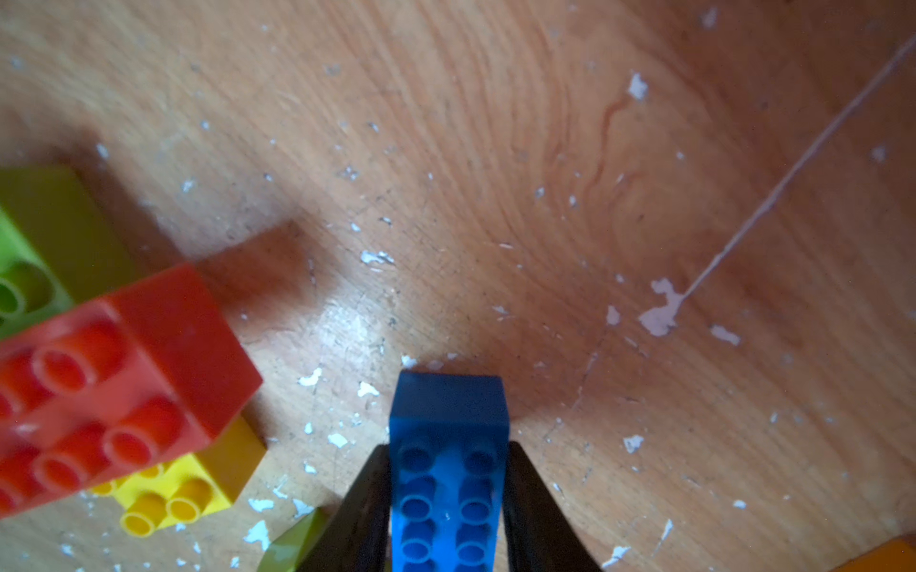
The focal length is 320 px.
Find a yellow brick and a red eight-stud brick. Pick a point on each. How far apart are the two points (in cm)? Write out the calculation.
Yellow brick: at (189, 485), depth ≈ 9.2 cm
Red eight-stud brick: at (125, 377), depth ≈ 5.8 cm
Difference across the image ≈ 4.1 cm
Depth difference = 9.2 − 5.8 = 3.4 cm
Total distance = √(difference across the image² + depth difference²) = √(4.1² + 3.4²) = 5.3 cm
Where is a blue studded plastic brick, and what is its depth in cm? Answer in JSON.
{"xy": [449, 415], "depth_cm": 8.5}
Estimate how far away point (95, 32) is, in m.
0.07
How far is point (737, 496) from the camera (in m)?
0.12
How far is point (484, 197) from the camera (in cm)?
8.4
